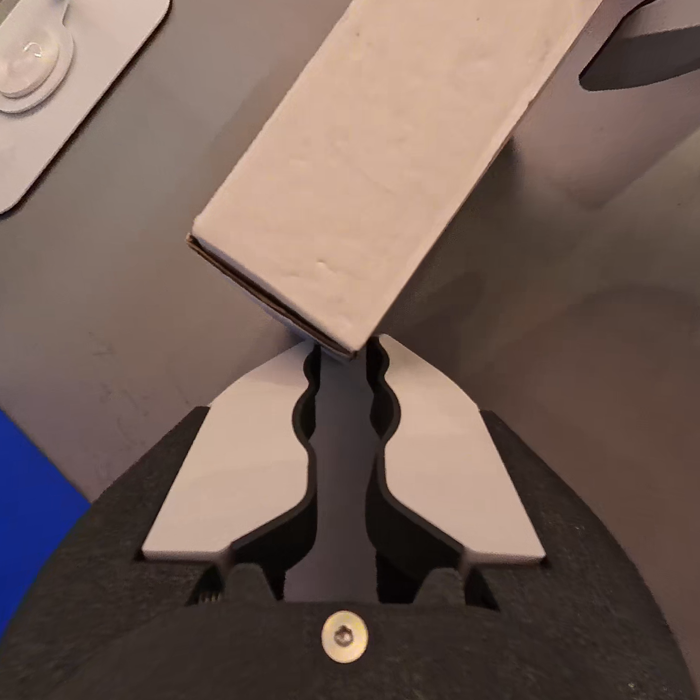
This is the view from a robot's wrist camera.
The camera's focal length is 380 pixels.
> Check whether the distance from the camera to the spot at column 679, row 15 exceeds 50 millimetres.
yes
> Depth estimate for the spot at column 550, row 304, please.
183 millimetres
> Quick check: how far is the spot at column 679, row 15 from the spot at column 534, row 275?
97 millimetres
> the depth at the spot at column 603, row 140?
196 millimetres
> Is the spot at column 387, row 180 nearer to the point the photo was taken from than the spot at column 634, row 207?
yes
